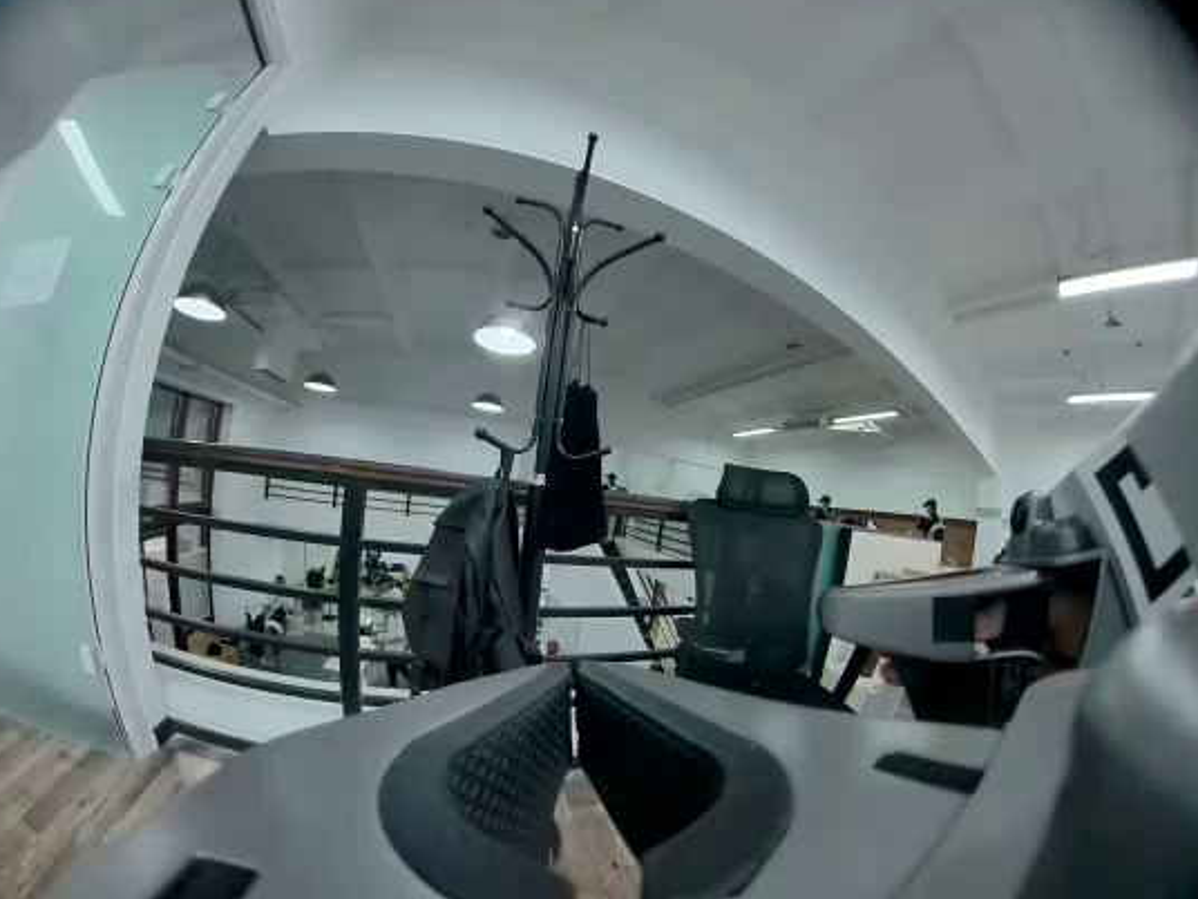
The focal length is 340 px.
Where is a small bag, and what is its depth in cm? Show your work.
Position in the image: (573, 466)
Edge pixels: (569, 551), (578, 382)
Size in pixels = sqrt((578 - 569)**2 + (551 - 382)**2) = 169 px
Actual size ~ 34.0 cm
Distance = focal length * actual size / size in pixels = 340 * 34.0 / 169 = 68.4 cm
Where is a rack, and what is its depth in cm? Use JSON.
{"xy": [559, 356], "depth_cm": 63.3}
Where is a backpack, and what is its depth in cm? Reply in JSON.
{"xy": [470, 582], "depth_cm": 48.0}
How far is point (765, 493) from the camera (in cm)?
111.2
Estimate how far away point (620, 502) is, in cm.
110.8
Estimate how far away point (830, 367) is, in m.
3.899
